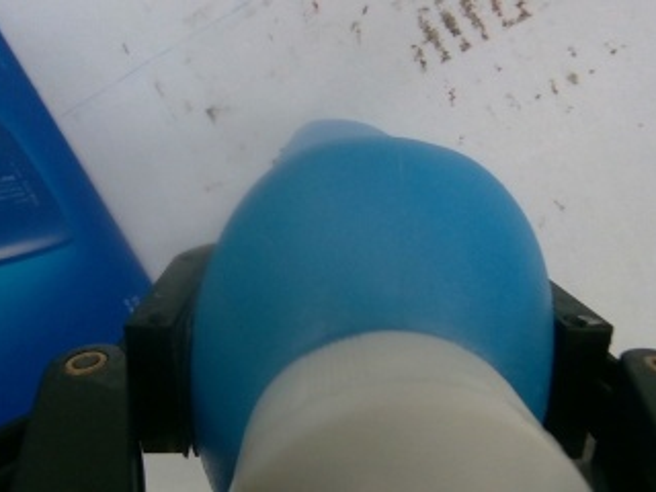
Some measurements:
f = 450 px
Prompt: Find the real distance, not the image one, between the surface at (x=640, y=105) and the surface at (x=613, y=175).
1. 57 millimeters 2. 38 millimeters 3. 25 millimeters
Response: 2

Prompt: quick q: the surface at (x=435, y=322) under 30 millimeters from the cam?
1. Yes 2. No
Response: 2

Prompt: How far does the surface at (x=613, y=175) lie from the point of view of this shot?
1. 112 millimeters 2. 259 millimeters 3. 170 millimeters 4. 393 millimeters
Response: 2

